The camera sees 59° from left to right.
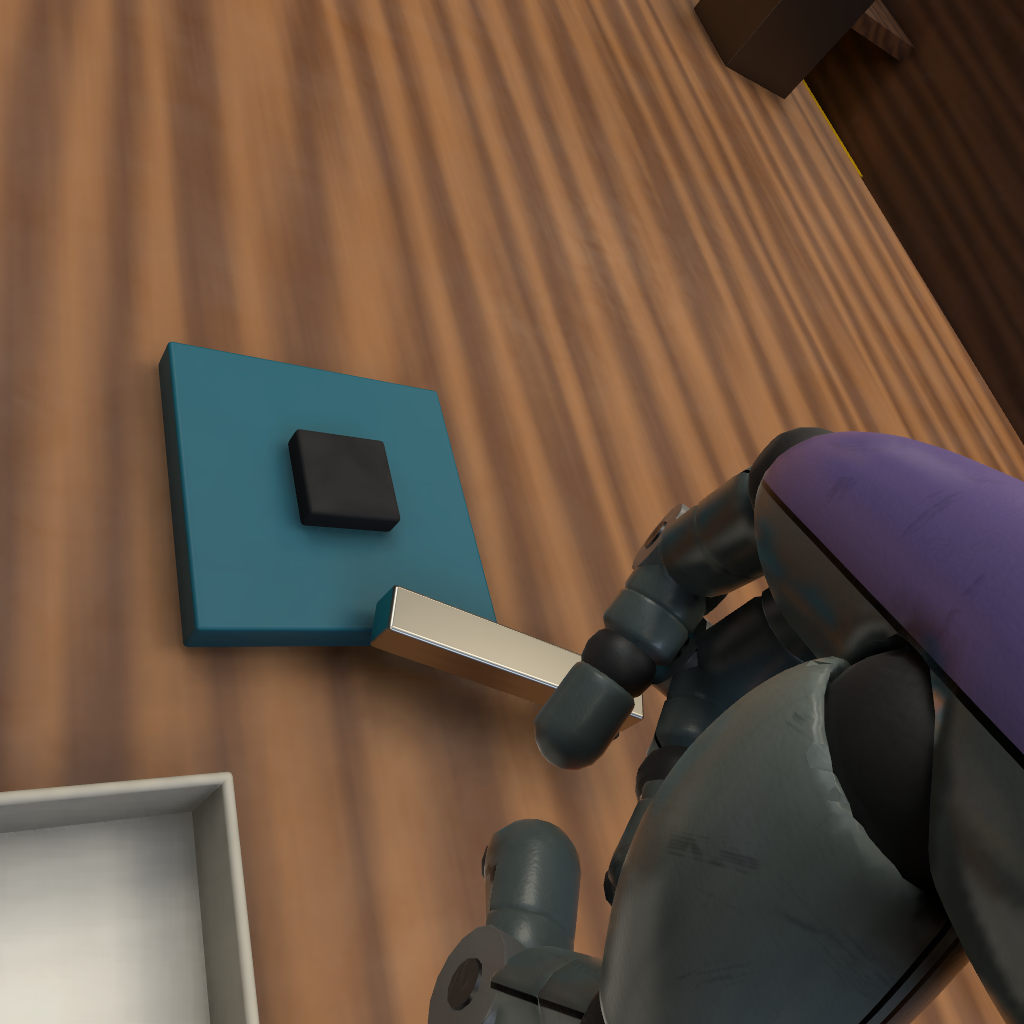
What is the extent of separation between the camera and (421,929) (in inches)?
13.54

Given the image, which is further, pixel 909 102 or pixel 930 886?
pixel 909 102

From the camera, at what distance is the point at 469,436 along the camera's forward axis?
19.88 inches

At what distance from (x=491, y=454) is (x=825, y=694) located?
427 mm

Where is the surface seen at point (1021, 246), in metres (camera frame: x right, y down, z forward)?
(1.054, -0.549, 1.873)

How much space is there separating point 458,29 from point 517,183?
186mm

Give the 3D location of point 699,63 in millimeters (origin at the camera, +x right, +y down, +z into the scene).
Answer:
(224, -536, 1082)

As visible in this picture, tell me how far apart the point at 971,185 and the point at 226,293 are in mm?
1987

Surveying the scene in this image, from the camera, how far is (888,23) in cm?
207.6

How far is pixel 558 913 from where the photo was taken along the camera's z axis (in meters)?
0.133

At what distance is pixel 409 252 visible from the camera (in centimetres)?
56.3

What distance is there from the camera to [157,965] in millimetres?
284

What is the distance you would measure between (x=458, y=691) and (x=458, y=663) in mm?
41

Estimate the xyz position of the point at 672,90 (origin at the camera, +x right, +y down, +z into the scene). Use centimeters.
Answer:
(17.4, -45.7, 98.1)

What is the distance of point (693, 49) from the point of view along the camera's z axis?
3.600 feet

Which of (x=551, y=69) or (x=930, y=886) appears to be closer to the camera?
(x=930, y=886)

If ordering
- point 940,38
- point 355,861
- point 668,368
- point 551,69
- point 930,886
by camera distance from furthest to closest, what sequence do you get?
point 940,38 → point 551,69 → point 668,368 → point 355,861 → point 930,886

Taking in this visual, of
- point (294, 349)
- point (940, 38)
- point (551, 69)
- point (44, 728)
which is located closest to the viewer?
point (44, 728)

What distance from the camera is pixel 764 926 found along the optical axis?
0.078 metres

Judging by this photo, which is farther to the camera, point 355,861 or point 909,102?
point 909,102

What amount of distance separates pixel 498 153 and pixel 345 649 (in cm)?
45.4

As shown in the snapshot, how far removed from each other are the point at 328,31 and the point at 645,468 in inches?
15.26

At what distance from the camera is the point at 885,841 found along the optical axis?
7.5 cm
